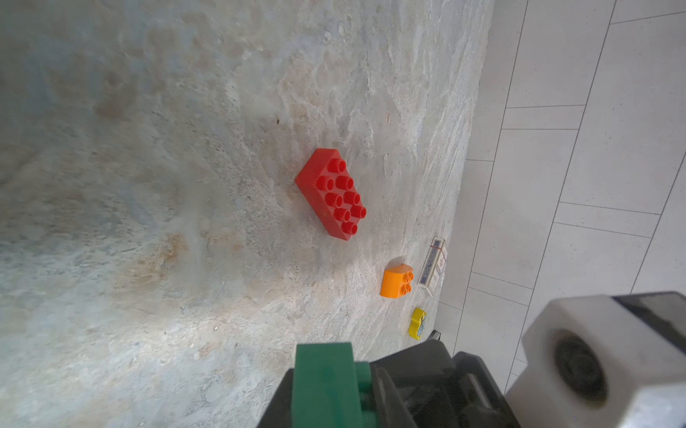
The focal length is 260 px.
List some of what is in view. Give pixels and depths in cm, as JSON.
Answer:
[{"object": "white card", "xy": [433, 268], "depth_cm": 44.8}, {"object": "red brick", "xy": [331, 195], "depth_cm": 18.7}]

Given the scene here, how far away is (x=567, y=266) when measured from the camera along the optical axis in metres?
0.506

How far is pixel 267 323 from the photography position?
0.569 ft

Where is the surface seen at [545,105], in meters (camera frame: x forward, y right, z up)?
(0.498, 0.372, 0.185)

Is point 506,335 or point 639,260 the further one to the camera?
point 506,335

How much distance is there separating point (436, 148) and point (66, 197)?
1.204ft

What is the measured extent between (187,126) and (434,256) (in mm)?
420

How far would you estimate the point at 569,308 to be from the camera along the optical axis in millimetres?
93

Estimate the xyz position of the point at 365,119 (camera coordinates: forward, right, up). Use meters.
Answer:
(0.220, 0.018, 0.072)

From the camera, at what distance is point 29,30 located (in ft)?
0.254

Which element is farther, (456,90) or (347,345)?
(456,90)

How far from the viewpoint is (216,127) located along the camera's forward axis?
12.4 centimetres

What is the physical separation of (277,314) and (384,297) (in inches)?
7.35

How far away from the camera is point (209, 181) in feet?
0.411

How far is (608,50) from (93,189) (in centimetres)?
66.7

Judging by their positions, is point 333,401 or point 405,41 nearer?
point 333,401

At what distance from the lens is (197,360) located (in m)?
0.136

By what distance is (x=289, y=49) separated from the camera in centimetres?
14.9
